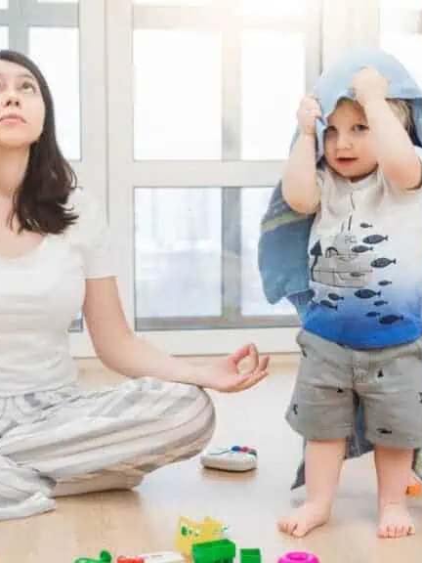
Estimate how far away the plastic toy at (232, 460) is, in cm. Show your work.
Edges: (200, 459), (258, 459)
True size ≈ 12.5 cm
Size in pixels = 258 - 200 = 58 px
Focal length ≈ 1070 px
Distance = focal length · true size / size in pixels = 1070 · 12.5 / 58 = 230.6 cm
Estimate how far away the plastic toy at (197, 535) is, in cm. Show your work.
Edges: (175, 536), (224, 536)
True size ≈ 7.9 cm
Size in pixels = 224 - 175 = 49 px
Distance = focal length · true size / size in pixels = 1070 · 7.9 / 49 = 172.5 cm
